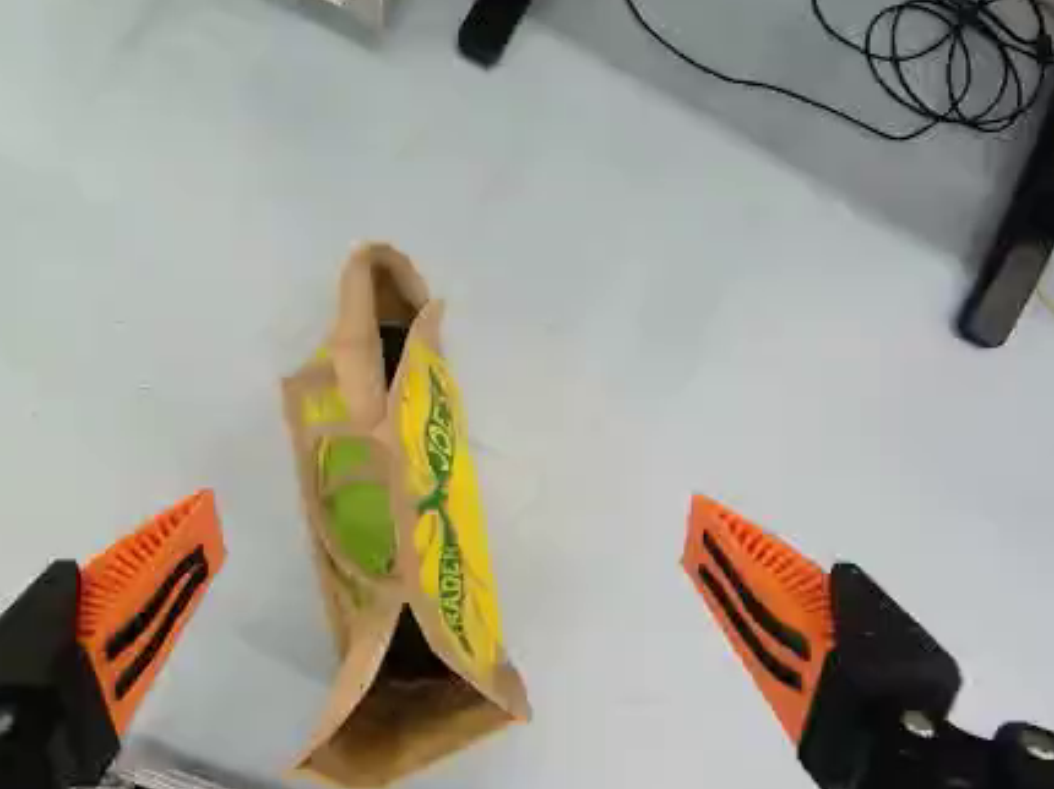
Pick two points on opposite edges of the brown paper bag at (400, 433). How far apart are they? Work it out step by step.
Real size ≈ 45.0 cm
Endpoints: (393, 247), (414, 771)
Apparent size = √((414 - 393)² + (771 - 247)²) = 524 px
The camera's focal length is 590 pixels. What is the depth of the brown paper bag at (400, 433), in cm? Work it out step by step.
Depth = focal length · real size / apparent size = 590 · 45.0 / 524 = 50.7 cm
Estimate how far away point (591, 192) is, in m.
0.86
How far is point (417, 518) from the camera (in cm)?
53.8
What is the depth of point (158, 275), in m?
0.81
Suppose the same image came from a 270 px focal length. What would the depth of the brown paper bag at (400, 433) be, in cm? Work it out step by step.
Depth = focal length · real size / apparent size = 270 · 45.0 / 524 = 23.2 cm
